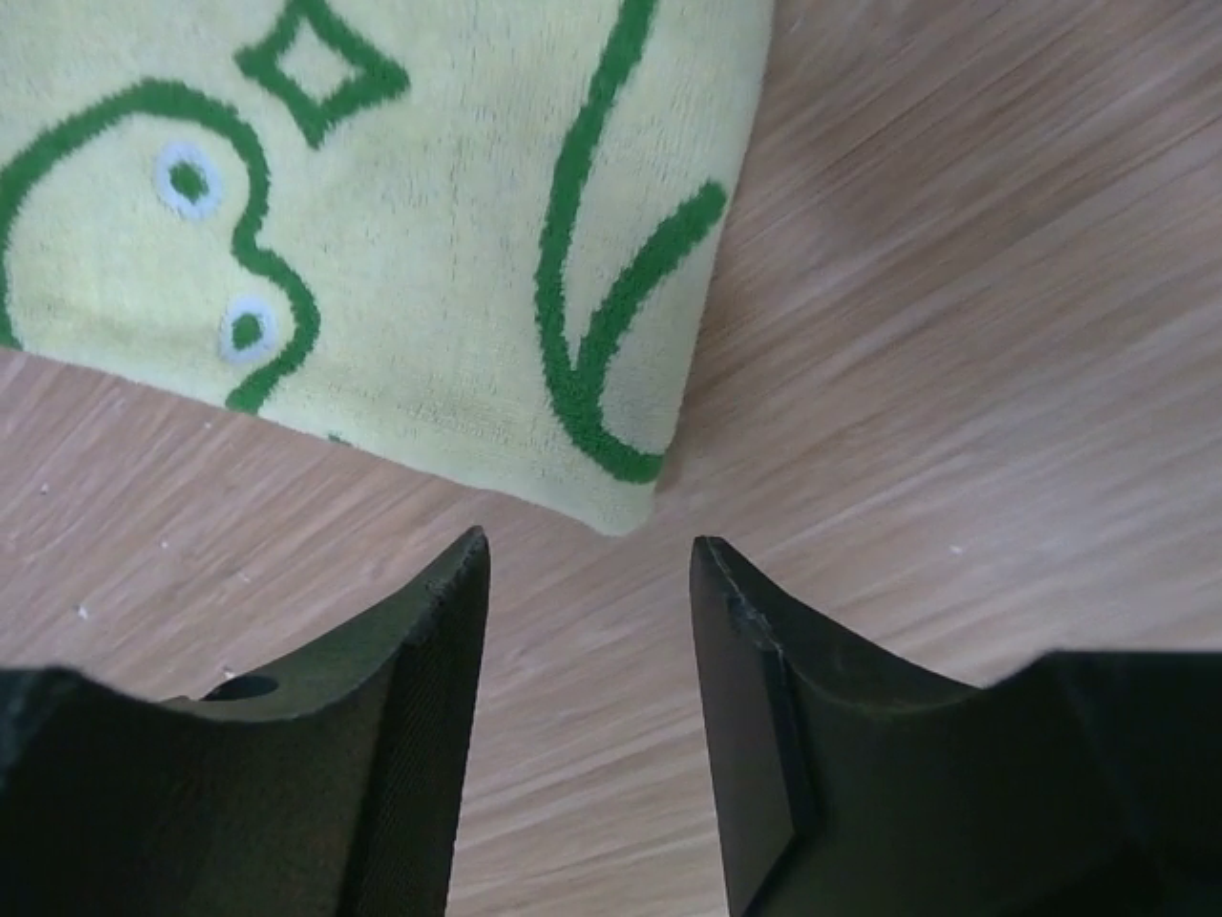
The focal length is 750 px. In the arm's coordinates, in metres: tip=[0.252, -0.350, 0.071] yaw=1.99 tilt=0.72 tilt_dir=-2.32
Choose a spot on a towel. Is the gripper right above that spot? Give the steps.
Towel: pixel (409, 230)
Spot straight below the gripper: (640, 511)
Gap right in the image ≈ -0.059 m
Gap up in the image ≈ 0.066 m
Image right, in the arm's axes = (cos(yaw), sin(yaw)) = (cos(1.99), sin(1.99)) = (-0.407, 0.913)
Image up, in the arm's axes = (-sin(yaw), cos(yaw)) = (-0.913, -0.407)
Move = gap right * image right + gap up * image up = -0.059 * (-0.407, 0.913) + 0.066 * (-0.913, -0.407) = (-0.036, -0.081) m
Target = tip + move = (0.252, -0.350) + (-0.036, -0.081) = (0.216, -0.431) m
Distance to move = sqrt((-0.036)^2 + (-0.081)^2) = 0.089 m
Lined up (within 0.02 m)? 0.089 >= 0.02, so no
